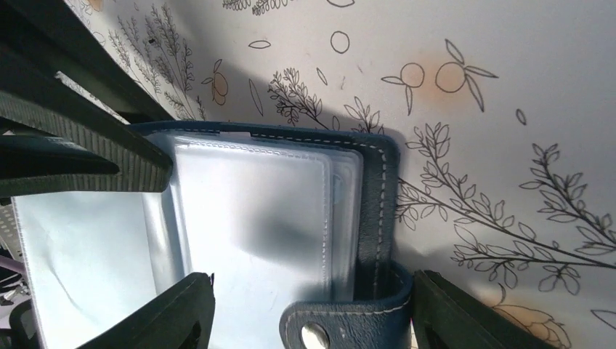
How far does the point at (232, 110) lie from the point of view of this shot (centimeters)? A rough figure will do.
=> Depth: 13 cm.
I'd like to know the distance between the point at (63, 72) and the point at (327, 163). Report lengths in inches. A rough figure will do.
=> Somewhere around 4 in.
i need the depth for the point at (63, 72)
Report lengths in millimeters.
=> About 104 mm.
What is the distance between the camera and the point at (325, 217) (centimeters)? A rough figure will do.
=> About 9 cm from the camera.
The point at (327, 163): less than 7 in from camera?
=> yep
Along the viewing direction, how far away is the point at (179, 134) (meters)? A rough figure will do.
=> Maybe 0.10 m.
